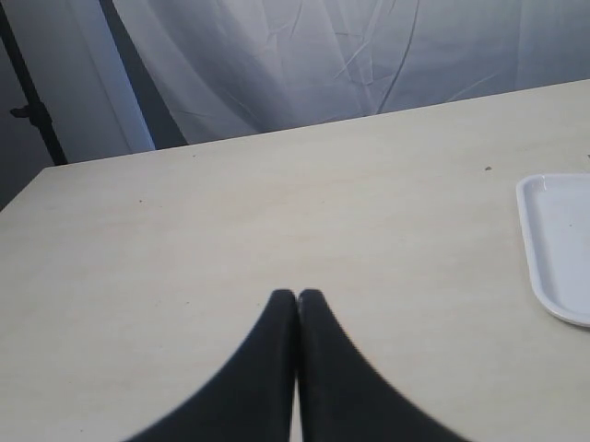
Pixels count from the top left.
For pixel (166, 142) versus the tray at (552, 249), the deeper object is pixel (166, 142).
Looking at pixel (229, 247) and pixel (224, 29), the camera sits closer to pixel (229, 247).
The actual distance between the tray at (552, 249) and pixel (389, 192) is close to 16.1 centimeters.
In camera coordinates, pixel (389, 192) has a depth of 47.9 centimeters.
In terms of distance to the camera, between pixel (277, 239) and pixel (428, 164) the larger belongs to pixel (428, 164).
